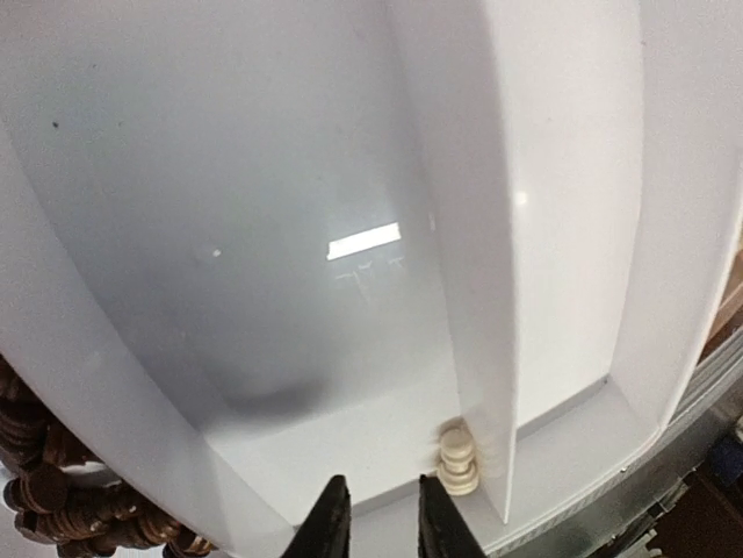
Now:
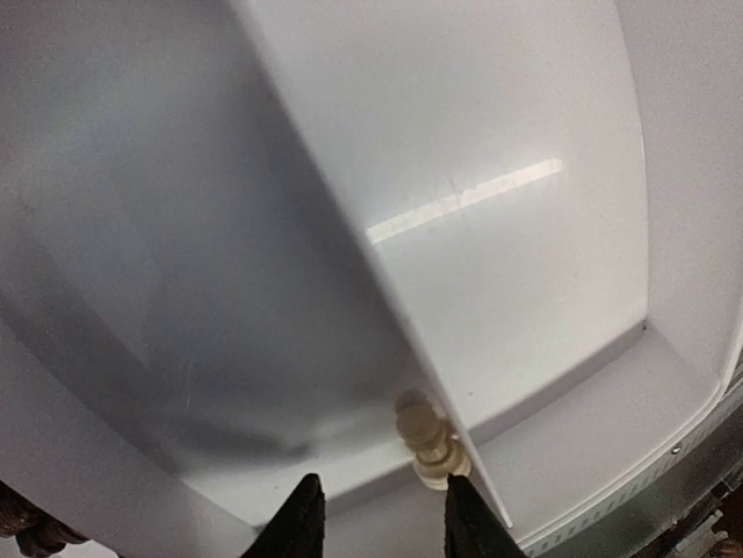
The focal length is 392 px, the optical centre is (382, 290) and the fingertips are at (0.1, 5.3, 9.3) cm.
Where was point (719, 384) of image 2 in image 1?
[658, 427]
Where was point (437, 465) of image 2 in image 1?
[461, 475]
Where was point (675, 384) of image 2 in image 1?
[627, 424]
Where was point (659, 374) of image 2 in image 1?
[613, 417]
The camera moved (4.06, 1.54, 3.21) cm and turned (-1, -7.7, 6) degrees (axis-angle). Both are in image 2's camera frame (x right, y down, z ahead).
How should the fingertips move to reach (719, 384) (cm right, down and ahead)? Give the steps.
Match in image 1: (658, 427)
Lens distortion: too large to triangulate
Depth by eye ~ 9.2 cm
Right of the camera ~ 11.0 cm
Down from the camera ~ 3.0 cm
Offset = (right, down, depth) - fingertips = (11.0, 3.0, 9.2) - (0.1, 5.3, 9.3) = (10.9, -2.3, -0.1) cm
Between the fingers? no
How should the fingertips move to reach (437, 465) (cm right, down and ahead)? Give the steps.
Match in image 1: (461, 475)
Lens distortion: too large to triangulate
Depth by eye ~ 10.4 cm
Right of the camera ~ 1.6 cm
Down from the camera ~ 5.0 cm
Offset = (right, down, depth) - fingertips = (1.6, 5.0, 10.4) - (0.1, 5.3, 9.3) = (1.5, -0.3, 1.1) cm
Between the fingers? maybe
